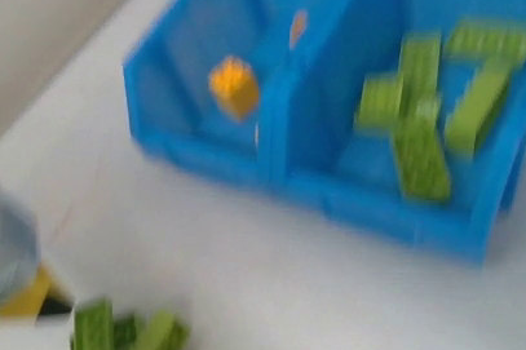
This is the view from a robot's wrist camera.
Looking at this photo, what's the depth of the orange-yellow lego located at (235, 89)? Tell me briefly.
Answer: Somewhere near 18.8 inches.
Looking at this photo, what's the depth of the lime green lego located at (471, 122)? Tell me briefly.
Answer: Somewhere near 14.5 inches.
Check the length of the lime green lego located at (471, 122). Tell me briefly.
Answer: Probably 3.2 inches.
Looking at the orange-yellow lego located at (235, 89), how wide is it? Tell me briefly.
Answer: 1.7 inches or so.
